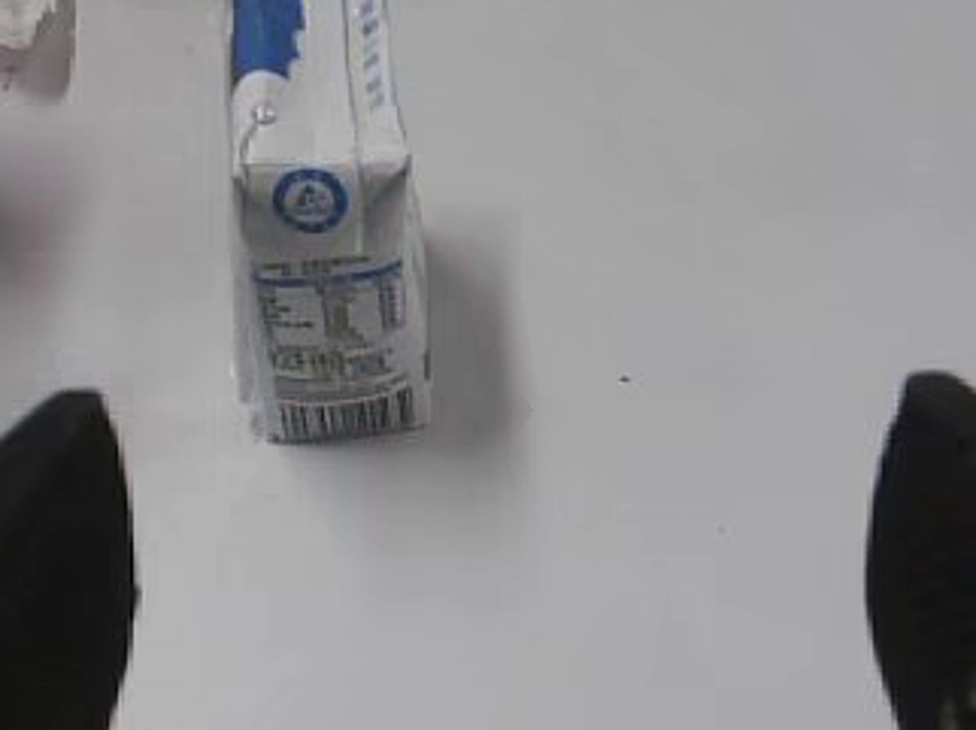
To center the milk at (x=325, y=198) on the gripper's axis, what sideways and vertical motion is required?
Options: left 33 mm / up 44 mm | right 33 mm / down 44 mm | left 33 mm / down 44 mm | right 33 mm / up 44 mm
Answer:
left 33 mm / down 44 mm
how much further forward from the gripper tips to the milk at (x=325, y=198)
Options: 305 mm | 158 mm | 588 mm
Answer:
158 mm
